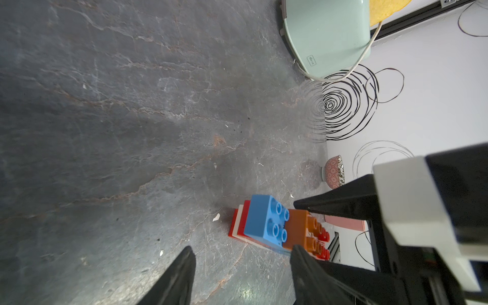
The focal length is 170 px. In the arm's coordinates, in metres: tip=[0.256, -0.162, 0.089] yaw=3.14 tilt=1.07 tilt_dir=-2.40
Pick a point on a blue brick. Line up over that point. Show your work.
Blue brick: at (268, 215)
Going straight down, the gripper lands at: (164, 229)
Offset right in the image ≈ 0.042 m
Offset up in the image ≈ 0.011 m
Image right, in the arm's axes = (cos(yaw), sin(yaw)) = (cos(3.14), sin(3.14)) = (-1.000, 0.002)
Image up, in the arm's axes = (-sin(yaw), cos(yaw)) = (-0.002, -1.000)
Move = offset right · image right + offset up · image up = 0.042 · (-1.000, 0.002) + 0.011 · (-0.002, -1.000) = (-0.042, -0.011) m
Target = tip + move = (0.256, -0.162) + (-0.042, -0.011) = (0.214, -0.173) m
Length of the move = √((-0.042)² + (-0.011)²) = 0.043 m
Already lined up (within 0.02 m)? 0.043 ≥ 0.02, so no
